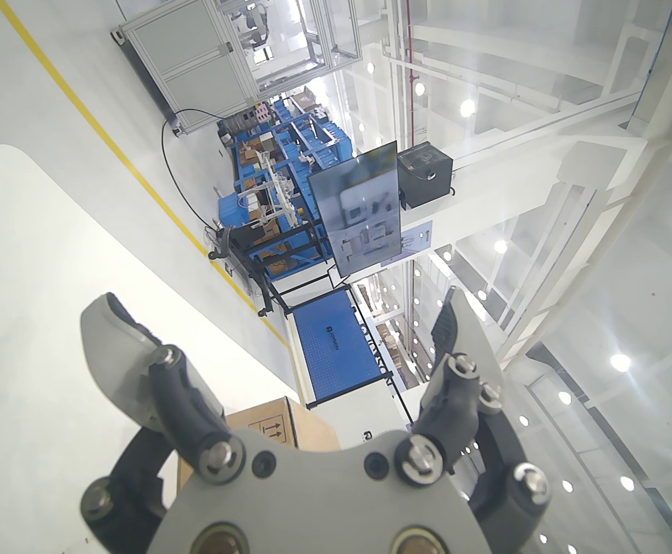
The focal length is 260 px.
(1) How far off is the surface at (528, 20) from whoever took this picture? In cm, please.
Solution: Approximately 309.2 cm.
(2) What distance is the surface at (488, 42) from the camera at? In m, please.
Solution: The camera is 3.478 m from the surface at (488, 42).
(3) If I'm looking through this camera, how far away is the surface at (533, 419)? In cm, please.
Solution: Somewhere near 510.6 cm.
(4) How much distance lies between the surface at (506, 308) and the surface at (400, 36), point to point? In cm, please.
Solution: They're about 508.0 cm apart.
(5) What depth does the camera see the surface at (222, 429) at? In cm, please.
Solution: 6.6 cm.
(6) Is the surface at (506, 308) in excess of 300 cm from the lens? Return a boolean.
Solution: True
